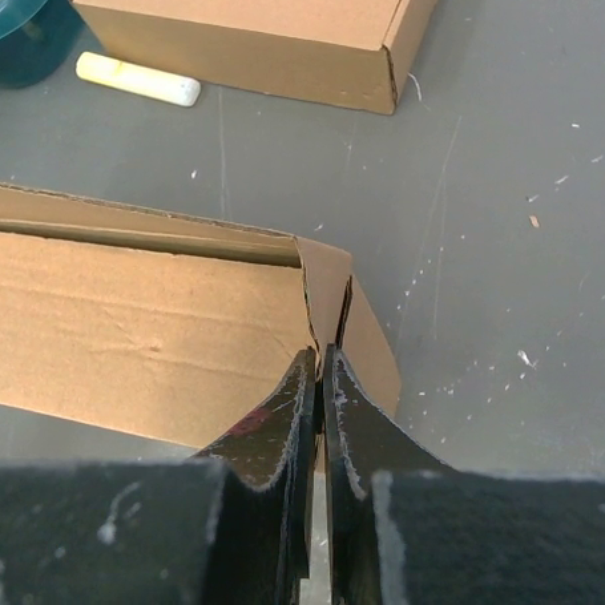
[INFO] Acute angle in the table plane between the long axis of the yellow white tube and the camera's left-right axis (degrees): 23 degrees
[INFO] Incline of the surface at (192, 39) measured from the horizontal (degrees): 84 degrees
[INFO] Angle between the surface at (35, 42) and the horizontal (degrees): 70 degrees
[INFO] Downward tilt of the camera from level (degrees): 69 degrees
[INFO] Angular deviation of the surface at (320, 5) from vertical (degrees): 90 degrees
